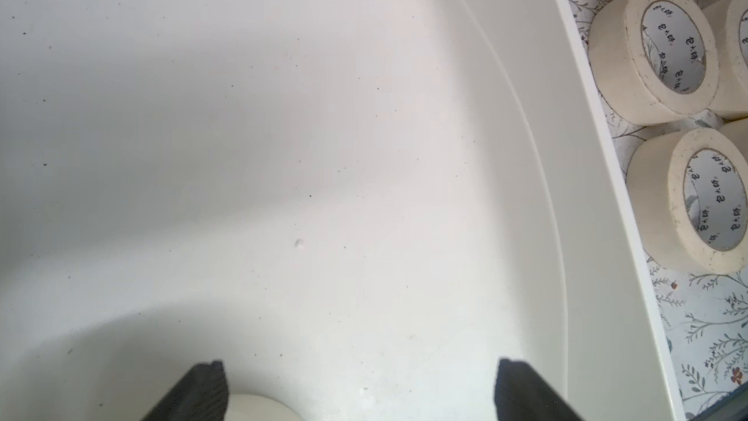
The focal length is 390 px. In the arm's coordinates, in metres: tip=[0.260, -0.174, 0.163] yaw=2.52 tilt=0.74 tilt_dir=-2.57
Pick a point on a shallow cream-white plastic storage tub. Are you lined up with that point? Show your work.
Shallow cream-white plastic storage tub: pixel (204, 111)
Where the gripper would land if lowered straight down: (275, 305)
Error right in the picture ≈ -0.047 m
Error up in the picture ≈ 0.107 m
Picture right, in the arm's axes = (cos(yaw), sin(yaw)) = (cos(2.52), sin(2.52)) = (-0.813, 0.582)
Picture up, in the arm's axes = (-sin(yaw), cos(yaw)) = (-0.582, -0.813)
Move = error right × picture right + error up × picture up = -0.047 × (-0.813, 0.582) + 0.107 × (-0.582, -0.813) = (-0.024, -0.114) m
New position = tip + move = (0.260, -0.174) + (-0.024, -0.114) = (0.236, -0.288) m
Distance to move = √((-0.024)² + (-0.114)²) = 0.116 m
Lined up (within 0.02 m)? 0.116 ≥ 0.02, so no
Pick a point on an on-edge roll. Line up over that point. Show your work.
On-edge roll: pixel (688, 180)
Where the gripper would land if lowered straight down: (275, 305)
Error right in the picture ≈ 0.341 m
Error up in the picture ≈ 0.083 m
Picture right, in the arm's axes = (cos(yaw), sin(yaw)) = (cos(2.52), sin(2.52)) = (-0.813, 0.582)
Picture up, in the arm's axes = (-sin(yaw), cos(yaw)) = (-0.582, -0.813)
Move = error right × picture right + error up × picture up = 0.341 × (-0.813, 0.582) + 0.083 × (-0.582, -0.813) = (-0.326, 0.131) m
New position = tip + move = (0.260, -0.174) + (-0.326, 0.131) = (-0.066, -0.043) m
Distance to move = √((-0.326)² + 0.131²) = 0.351 m
Already lined up (within 0.02 m)? 0.351 ≥ 0.02, so no
